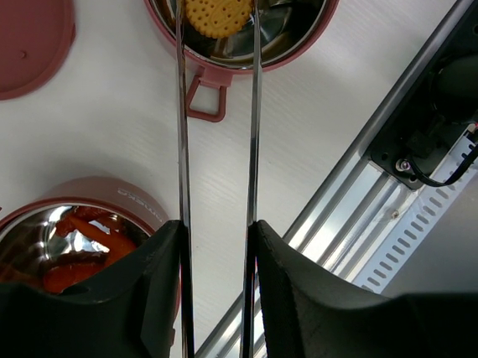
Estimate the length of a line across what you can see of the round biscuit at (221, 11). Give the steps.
Physical size ~ 4.6 cm
Edges: (185, 11), (251, 11)
Size in the image = 251 - 185 = 66 px
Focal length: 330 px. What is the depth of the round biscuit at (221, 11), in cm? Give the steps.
Depth = focal length * physical size / size in the image = 330 * 4.6 / 66 = 23.0 cm
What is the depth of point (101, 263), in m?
0.307
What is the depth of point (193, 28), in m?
0.249
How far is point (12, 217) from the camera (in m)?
0.214
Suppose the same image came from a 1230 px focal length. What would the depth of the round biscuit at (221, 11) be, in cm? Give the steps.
Depth = focal length * physical size / size in the image = 1230 * 4.6 / 66 = 85.7 cm
